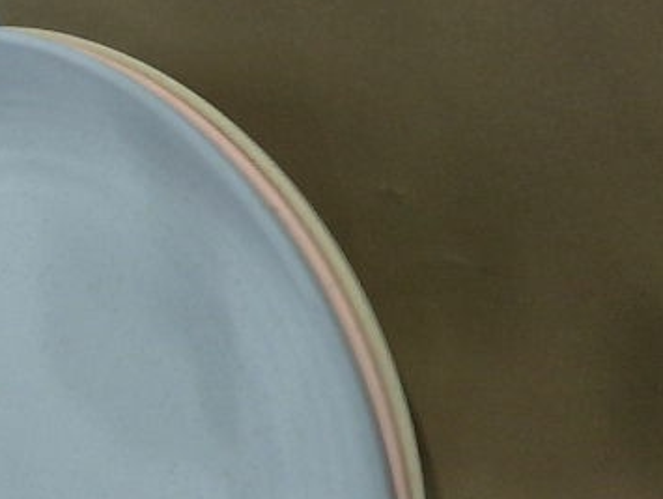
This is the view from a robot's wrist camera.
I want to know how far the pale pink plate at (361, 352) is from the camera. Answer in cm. 17.8 centimeters.
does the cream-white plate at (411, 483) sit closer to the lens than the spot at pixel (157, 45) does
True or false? True.
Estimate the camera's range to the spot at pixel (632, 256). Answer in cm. 18.5 centimeters.
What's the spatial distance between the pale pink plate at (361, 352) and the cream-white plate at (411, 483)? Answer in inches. 1.1 inches.
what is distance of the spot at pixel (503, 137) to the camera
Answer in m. 0.190 meters.
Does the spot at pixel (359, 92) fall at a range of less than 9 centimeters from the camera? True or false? False.
